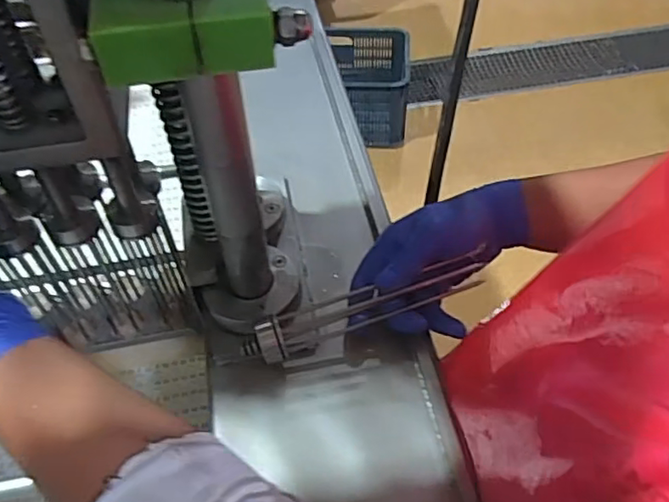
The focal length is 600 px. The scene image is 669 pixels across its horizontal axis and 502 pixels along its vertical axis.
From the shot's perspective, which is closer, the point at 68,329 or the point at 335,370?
the point at 335,370

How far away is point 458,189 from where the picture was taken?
235.7cm

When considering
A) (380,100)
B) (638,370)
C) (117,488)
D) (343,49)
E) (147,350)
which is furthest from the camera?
(343,49)

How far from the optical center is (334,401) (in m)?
0.459

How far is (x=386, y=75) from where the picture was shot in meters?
2.147

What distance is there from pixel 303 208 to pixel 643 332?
379 millimetres

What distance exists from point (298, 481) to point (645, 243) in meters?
0.289

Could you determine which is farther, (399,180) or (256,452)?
(399,180)

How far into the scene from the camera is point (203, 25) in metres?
0.284

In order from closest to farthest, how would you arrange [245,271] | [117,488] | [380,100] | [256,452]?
[117,488]
[256,452]
[245,271]
[380,100]

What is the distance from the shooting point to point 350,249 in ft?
1.830

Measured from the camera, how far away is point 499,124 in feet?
7.743

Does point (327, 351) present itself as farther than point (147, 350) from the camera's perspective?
No

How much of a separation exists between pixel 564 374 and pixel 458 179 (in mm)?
2171

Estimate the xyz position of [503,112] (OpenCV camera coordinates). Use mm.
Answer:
(654, -538, 2340)

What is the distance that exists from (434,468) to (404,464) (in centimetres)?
2.1

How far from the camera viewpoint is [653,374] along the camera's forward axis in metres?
0.245

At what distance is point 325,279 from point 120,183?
195 mm

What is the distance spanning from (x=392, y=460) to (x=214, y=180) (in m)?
0.233

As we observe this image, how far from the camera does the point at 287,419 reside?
45.0 cm

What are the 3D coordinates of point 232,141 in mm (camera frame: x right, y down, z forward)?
(-66, -71, 391)

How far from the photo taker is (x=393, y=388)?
469mm

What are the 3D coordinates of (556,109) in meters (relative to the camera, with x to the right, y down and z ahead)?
(0.875, -0.557, 2.379)
